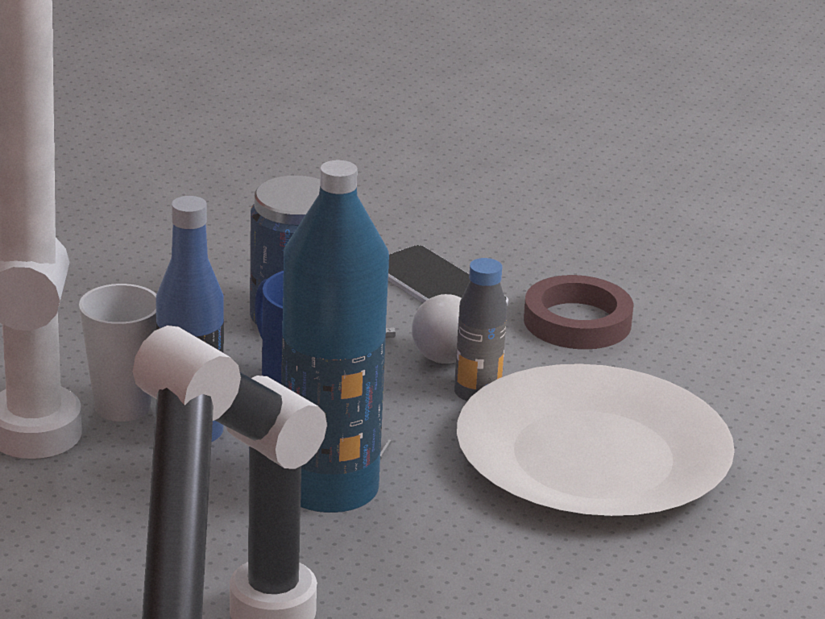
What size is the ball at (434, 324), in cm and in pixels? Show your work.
True size ≈ 6.1 cm
Edge pixels: (432, 359), (437, 296)
Apparent size = √((437 − 432)² + (359 − 296)²) = 63 px
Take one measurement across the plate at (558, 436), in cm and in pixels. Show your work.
True size ≈ 25.0 cm
Edge pixels: (456, 430), (733, 448)
Apparent size = √((733 − 456)² + (448 − 430)²) = 278 px
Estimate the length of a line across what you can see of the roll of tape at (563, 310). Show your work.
True size ≈ 10.6 cm
Edge pixels: (525, 307), (631, 317)
Apparent size = √((631 − 525)² + (317 − 307)²) = 106 px
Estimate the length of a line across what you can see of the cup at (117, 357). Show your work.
True size ≈ 12.6 cm
Edge pixels: (117, 284), (117, 421)
Apparent size = 421 − 284 = 137 px
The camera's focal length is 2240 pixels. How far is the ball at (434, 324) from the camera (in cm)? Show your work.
Depth = focal length × true size / apparent size = 2240 × 6.1 / 63 = 216.9 cm
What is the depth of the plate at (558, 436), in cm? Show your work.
Depth = focal length × true size / apparent size = 2240 × 25.0 / 278 = 201.4 cm
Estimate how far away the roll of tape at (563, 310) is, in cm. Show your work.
Depth = focal length × true size / apparent size = 2240 × 10.6 / 106 = 224.0 cm
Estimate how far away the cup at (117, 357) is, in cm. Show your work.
Depth = focal length × true size / apparent size = 2240 × 12.6 / 137 = 206.0 cm
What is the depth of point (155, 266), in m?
2.31
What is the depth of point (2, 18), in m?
1.80
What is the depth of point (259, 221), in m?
2.15
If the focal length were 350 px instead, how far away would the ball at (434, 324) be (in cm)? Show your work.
Depth = focal length × true size / apparent size = 350 × 6.1 / 63 = 33.9 cm
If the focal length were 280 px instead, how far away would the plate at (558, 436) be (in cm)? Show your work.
Depth = focal length × true size / apparent size = 280 × 25.0 / 278 = 25.2 cm
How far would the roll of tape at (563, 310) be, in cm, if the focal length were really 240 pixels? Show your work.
Depth = focal length × true size / apparent size = 240 × 10.6 / 106 = 24.0 cm
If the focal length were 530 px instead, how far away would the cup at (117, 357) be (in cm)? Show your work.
Depth = focal length × true size / apparent size = 530 × 12.6 / 137 = 48.7 cm
